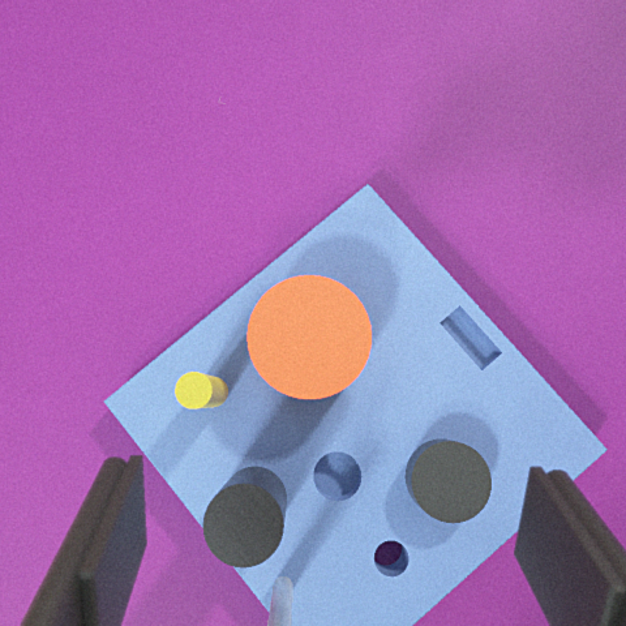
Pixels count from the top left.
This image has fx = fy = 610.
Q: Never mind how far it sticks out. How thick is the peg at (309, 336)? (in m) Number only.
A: 0.04
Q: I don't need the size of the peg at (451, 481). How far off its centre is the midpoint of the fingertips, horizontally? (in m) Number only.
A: 0.05
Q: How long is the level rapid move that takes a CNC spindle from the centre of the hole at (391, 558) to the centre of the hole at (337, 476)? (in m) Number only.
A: 0.03
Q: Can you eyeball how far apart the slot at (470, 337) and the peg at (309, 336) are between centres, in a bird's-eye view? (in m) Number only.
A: 0.06
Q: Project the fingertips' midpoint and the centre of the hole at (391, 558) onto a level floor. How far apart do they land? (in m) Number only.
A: 0.05
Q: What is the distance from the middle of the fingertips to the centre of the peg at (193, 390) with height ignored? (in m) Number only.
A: 0.04
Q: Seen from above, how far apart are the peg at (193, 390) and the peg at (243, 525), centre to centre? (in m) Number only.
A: 0.04
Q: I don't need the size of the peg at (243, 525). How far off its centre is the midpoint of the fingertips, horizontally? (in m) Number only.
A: 0.03
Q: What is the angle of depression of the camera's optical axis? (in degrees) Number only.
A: 82
